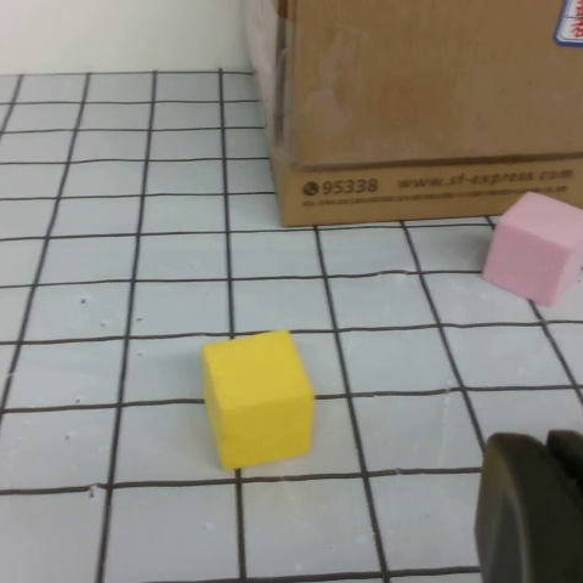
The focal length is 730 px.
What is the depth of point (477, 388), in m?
0.314
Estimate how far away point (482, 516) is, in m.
0.113
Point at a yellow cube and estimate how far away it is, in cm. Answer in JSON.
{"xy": [256, 397], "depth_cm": 25.9}
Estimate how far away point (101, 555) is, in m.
0.254
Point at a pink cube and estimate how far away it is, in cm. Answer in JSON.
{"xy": [539, 247], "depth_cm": 33.9}
